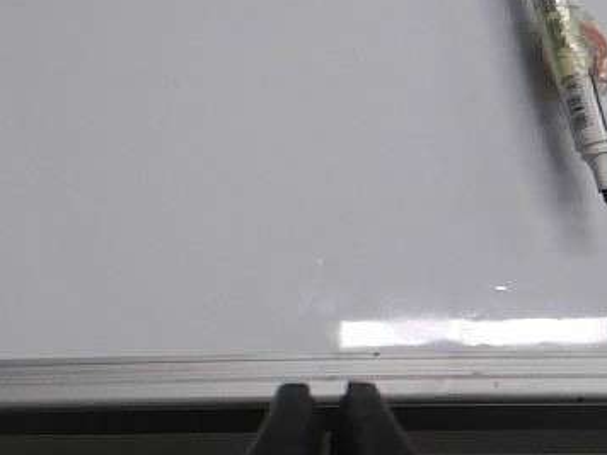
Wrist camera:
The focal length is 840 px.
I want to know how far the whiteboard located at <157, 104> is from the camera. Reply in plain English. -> It's roughly 36.4 cm from the lens.
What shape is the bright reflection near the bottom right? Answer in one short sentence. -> It is a long, thin horizontal strip, roughly rectangular.
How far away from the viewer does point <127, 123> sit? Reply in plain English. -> Around 36.2 cm.
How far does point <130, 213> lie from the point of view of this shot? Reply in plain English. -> About 35.3 cm from the camera.
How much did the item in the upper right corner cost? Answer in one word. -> Unknown
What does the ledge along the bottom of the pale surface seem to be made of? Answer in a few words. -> Metal, possibly aluminum
